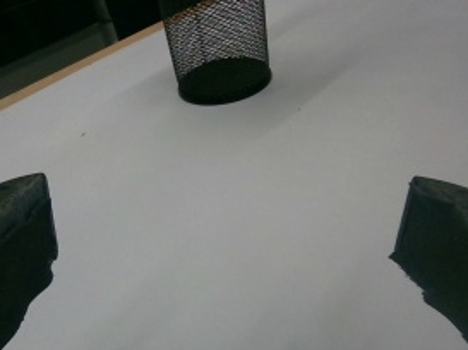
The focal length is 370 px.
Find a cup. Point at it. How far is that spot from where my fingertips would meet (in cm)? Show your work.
Where the fingertips would meet: at (232, 212), depth ≈ 11.2 cm
Cup: at (218, 47), depth ≈ 29.0 cm
Forward = object depth - fingertip depth = 29.0 - 11.2 = 17.8 cm
Right of the fingertips ≈ 0.5 cm
Down from the fingertips ≈ -12.6 cm
Total distance = √(forward² + right² + down²) = √(17.8² + 0.5² + (-12.6)²) = 21.8 cm
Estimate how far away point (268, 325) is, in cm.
15.3
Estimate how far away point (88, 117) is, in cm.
34.1
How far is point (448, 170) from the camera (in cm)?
19.9
